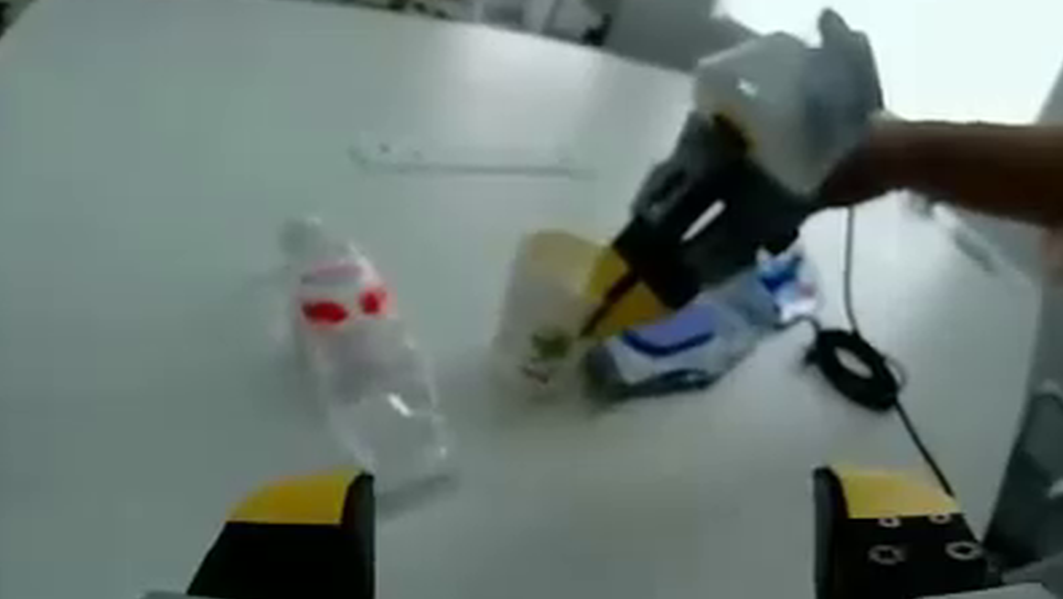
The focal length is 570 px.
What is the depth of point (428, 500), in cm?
24.8
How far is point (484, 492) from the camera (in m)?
0.26
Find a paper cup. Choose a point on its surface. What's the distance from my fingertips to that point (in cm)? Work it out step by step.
Where the fingertips would meet: pixel (568, 455), depth ≈ 12.4 cm
Paper cup: pixel (546, 304), depth ≈ 30.2 cm
Ahead = object depth - fingertip depth = 30.2 - 12.4 = 17.8 cm
Right of the fingertips ≈ -1.5 cm
Down from the fingertips ≈ -1.4 cm
Distance = √(ahead² + right² + down²) = √(17.8² + (-1.5)² + (-1.4)²) = 17.9 cm
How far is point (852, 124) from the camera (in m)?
0.22
